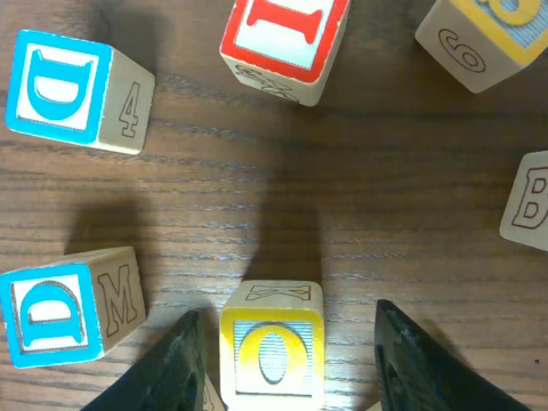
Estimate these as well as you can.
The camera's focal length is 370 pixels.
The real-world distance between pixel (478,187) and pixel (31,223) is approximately 0.167 m.
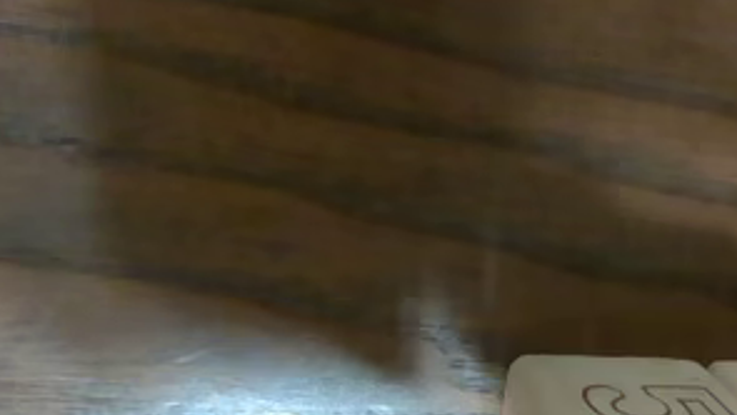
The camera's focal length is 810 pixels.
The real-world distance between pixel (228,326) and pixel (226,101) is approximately 0.029 m.
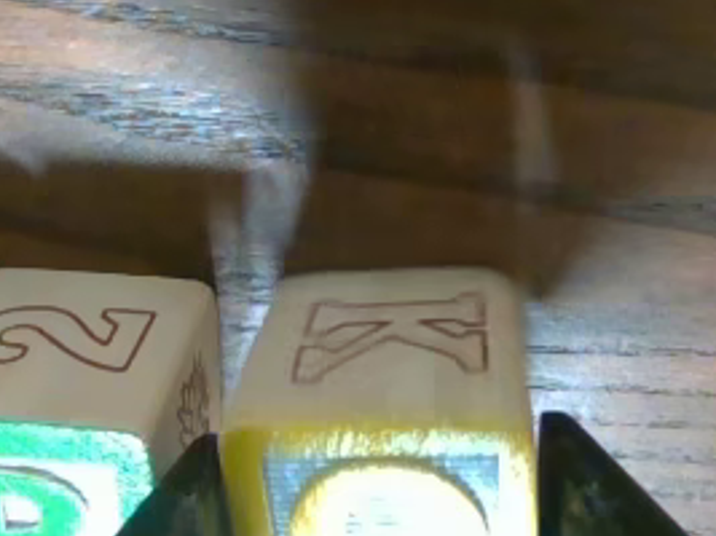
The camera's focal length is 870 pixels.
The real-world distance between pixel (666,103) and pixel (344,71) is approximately 0.037 m.
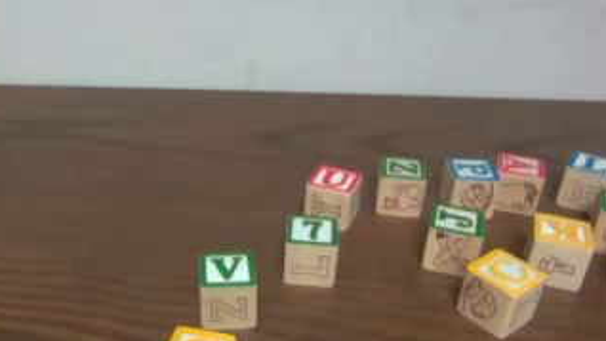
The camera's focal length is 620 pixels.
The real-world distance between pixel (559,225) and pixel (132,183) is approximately 0.286 m.
